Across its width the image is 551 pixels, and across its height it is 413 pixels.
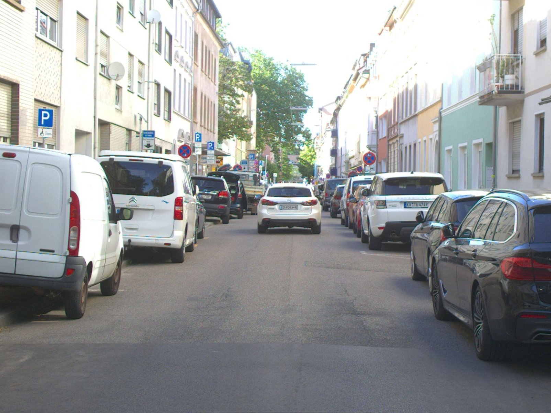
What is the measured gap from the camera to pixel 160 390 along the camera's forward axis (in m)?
8.61

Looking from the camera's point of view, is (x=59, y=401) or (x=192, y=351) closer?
(x=59, y=401)

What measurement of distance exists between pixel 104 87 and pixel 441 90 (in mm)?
19571

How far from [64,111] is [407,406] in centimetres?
2016

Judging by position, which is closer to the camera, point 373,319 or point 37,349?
point 37,349

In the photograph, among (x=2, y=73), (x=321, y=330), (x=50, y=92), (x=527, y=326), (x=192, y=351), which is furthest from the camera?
(x=50, y=92)

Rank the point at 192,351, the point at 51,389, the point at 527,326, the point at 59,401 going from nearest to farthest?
1. the point at 59,401
2. the point at 51,389
3. the point at 527,326
4. the point at 192,351

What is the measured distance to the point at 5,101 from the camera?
23866mm

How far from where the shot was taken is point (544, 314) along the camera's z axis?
9.27 metres

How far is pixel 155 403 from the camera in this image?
8.14m

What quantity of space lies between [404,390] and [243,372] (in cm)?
133

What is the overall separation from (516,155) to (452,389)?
24.5 meters

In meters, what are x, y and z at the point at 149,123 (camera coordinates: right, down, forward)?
(-4.93, -3.23, 46.17)

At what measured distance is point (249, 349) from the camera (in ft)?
34.4

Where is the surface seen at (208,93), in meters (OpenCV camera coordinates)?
(-4.11, -6.97, 72.81)

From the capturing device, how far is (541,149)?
1142 inches

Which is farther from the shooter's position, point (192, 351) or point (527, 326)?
point (192, 351)

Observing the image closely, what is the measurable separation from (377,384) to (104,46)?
2824 cm

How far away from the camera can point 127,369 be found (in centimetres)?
947

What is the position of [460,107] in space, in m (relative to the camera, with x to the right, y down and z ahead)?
(6.97, -3.70, 44.32)

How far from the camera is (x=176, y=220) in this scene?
21055mm

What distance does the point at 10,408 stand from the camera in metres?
8.06

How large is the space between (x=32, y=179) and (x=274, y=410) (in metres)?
5.36
